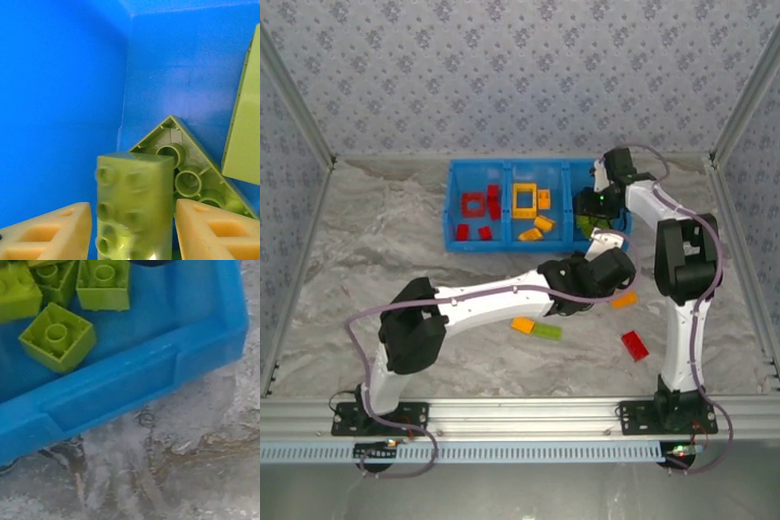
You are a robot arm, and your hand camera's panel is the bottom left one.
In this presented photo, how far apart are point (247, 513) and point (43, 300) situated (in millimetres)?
183

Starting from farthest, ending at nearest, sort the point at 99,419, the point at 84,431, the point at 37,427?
the point at 84,431 → the point at 99,419 → the point at 37,427

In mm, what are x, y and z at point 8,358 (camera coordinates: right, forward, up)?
(-76, 299, 19)

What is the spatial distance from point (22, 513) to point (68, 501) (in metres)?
0.03

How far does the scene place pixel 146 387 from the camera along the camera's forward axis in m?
0.24

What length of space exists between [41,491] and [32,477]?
0.01 metres

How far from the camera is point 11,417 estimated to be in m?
0.22

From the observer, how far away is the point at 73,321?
282 mm

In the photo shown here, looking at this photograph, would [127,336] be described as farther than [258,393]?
Yes

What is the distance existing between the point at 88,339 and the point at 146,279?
0.200 ft

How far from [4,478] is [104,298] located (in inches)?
4.90

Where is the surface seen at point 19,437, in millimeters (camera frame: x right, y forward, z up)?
(-53, 225, -23)

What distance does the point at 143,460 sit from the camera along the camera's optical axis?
0.26 metres

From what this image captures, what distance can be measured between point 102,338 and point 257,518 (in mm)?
147

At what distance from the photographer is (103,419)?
0.25m

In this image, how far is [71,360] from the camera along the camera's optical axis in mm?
278

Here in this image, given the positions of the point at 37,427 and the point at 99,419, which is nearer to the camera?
the point at 37,427

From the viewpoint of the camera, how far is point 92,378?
22.4 centimetres

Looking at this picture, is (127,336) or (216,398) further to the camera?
(127,336)

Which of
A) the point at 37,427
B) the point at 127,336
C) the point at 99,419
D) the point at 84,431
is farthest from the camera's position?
the point at 127,336

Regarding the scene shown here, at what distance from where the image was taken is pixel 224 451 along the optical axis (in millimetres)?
258

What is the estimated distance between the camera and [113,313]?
0.31 metres

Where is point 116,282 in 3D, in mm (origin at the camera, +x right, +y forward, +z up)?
(-8, 298, 67)
